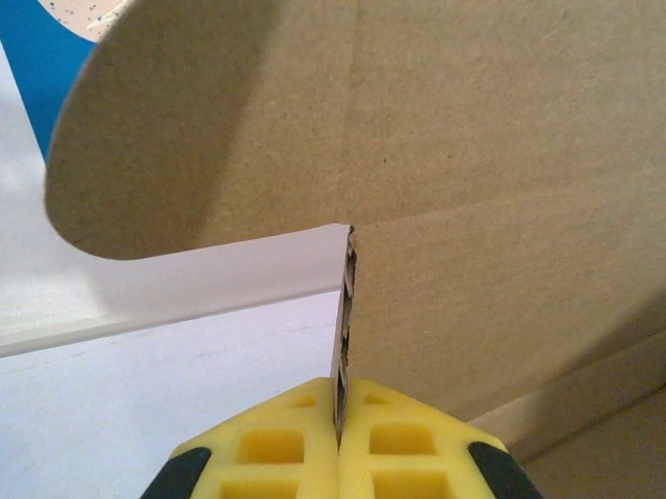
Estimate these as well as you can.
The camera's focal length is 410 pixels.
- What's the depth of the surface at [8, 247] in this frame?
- about 40.3 cm
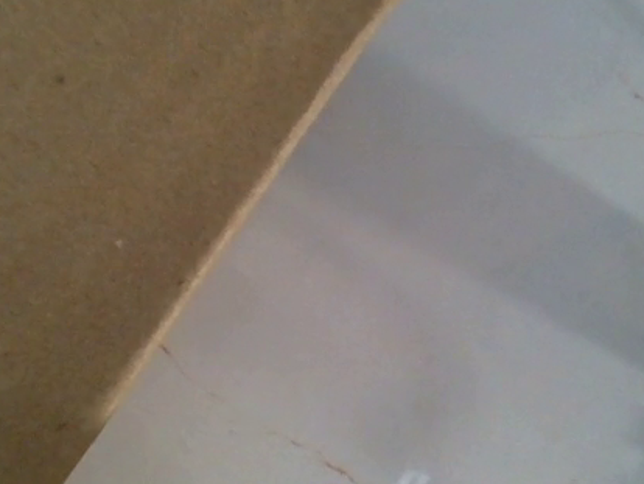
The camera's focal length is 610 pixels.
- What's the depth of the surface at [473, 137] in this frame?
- about 28.6 cm
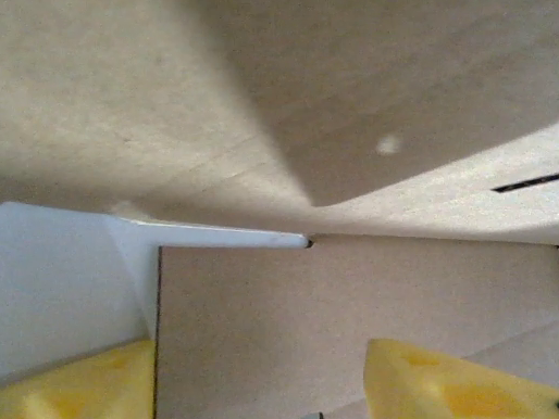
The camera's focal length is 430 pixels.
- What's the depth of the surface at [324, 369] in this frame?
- about 12.1 cm
